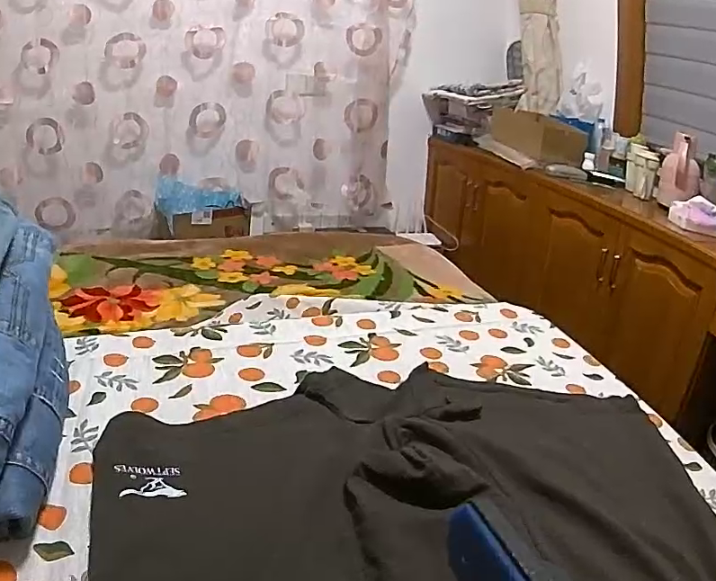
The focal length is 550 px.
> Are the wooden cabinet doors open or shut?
Shut
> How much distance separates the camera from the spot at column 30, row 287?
322 mm
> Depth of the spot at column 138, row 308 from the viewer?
1072 mm
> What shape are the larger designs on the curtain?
Rings
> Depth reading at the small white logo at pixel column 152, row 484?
293 mm
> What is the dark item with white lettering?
It is a dark garment with a collar, laid out on the bed.
